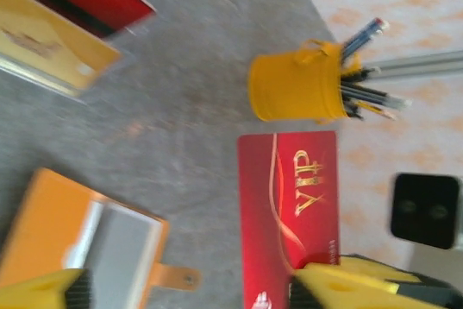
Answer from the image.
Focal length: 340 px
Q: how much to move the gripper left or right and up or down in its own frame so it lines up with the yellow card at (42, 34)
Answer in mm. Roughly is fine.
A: Left by 90 mm / up by 51 mm
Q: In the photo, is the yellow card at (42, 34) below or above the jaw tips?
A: Above
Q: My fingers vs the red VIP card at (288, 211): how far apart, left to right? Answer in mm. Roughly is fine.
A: Right by 44 mm
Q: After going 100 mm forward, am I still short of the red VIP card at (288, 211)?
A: No
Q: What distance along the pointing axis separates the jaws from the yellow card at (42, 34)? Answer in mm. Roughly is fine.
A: 147 mm
